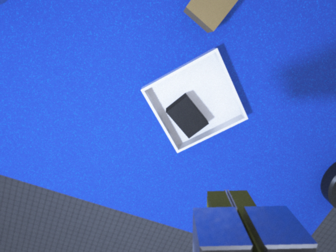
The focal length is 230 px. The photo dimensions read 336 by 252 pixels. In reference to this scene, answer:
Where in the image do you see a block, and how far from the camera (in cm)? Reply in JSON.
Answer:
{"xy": [187, 115], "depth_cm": 28.5}

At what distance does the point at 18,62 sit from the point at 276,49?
318 mm

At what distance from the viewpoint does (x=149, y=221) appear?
3.749ft

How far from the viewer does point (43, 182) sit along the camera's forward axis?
1.122 feet

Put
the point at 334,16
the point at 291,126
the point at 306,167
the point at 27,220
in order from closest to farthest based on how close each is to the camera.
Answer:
the point at 334,16, the point at 291,126, the point at 306,167, the point at 27,220

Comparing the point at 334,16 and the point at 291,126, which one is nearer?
the point at 334,16

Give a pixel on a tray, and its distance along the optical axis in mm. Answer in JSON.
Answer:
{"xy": [203, 92], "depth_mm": 295}

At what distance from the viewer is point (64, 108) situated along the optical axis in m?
0.30

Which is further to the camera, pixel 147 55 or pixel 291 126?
pixel 291 126

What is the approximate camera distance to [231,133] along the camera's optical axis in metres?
0.32

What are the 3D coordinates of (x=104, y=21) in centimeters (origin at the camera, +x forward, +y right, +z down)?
(26.8, -7.4, -12.2)

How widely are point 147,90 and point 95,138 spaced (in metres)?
0.10

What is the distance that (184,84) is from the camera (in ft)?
0.95

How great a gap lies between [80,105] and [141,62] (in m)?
0.10

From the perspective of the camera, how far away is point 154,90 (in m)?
0.29

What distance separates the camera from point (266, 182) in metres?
0.35

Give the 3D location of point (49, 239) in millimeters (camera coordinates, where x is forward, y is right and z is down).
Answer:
(1176, -606, 582)

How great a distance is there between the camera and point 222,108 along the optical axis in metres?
0.30

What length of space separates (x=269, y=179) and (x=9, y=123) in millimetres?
376
